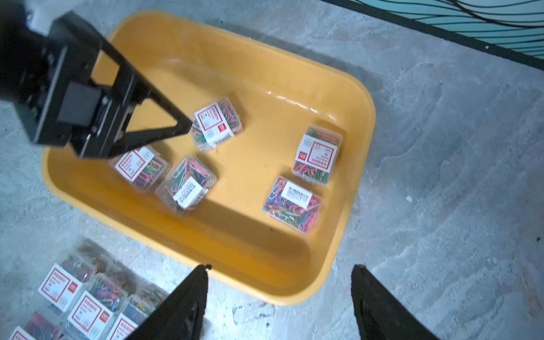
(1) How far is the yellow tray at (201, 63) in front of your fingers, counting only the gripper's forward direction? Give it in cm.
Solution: 29 centimetres.
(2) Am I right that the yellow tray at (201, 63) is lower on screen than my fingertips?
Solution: No.
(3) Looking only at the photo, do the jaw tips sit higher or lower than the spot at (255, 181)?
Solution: Lower.
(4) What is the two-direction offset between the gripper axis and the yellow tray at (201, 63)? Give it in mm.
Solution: 126 millimetres left / 92 millimetres up.
